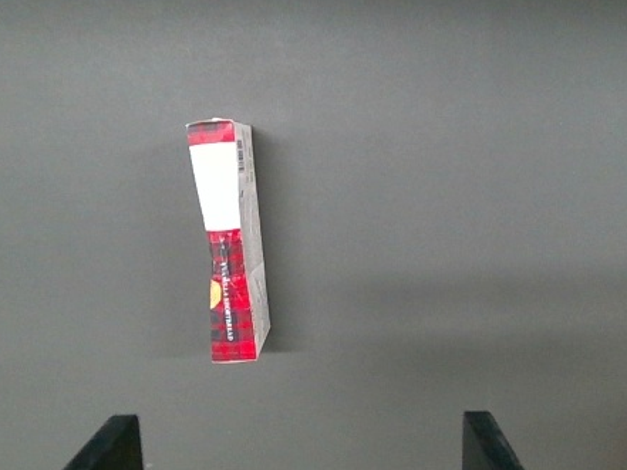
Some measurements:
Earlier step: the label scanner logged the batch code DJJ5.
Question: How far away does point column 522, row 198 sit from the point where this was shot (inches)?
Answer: 20.5 in

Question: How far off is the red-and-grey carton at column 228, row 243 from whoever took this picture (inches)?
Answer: 19.3 in

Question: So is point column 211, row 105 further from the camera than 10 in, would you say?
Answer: yes

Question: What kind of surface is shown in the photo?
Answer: It is a plain, smooth grey surface.

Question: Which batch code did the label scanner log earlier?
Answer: The label scanner logged batch code DJJ5.

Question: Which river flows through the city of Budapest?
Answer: The Danube

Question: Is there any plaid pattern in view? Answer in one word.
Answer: Yes

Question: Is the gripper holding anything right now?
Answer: No, the gripper's fingers are open and not holding or touching anything.

